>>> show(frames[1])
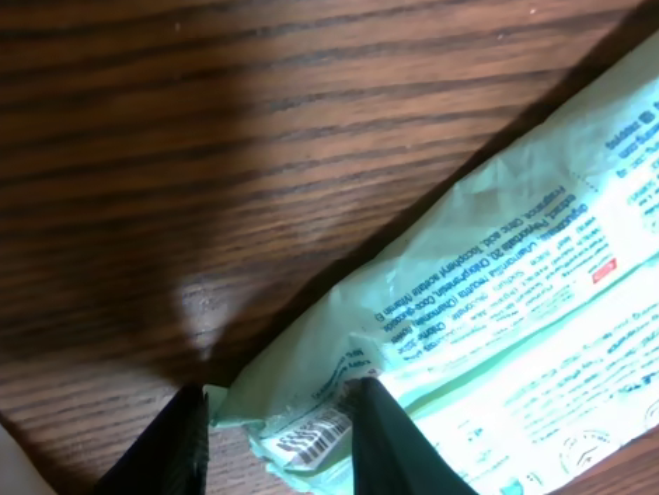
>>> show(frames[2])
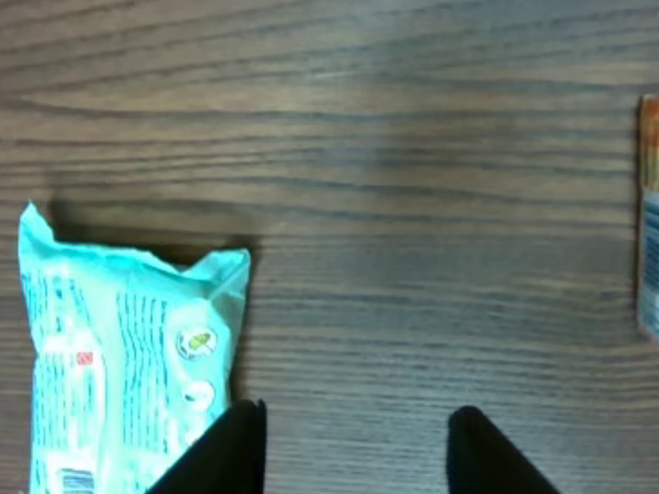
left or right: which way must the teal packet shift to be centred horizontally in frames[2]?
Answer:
Right.
